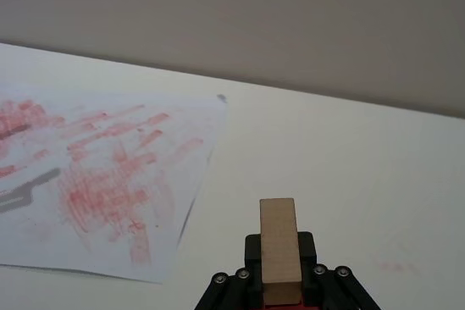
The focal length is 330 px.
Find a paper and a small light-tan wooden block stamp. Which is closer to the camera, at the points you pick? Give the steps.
Paper: at (102, 170), depth ≈ 28.6 cm
Small light-tan wooden block stamp: at (281, 267), depth ≈ 14.8 cm
Compare the depths: 14.8 < 28.6
Answer: small light-tan wooden block stamp
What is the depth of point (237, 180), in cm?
27.7
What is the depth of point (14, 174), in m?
0.28
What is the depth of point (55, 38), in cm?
43.4
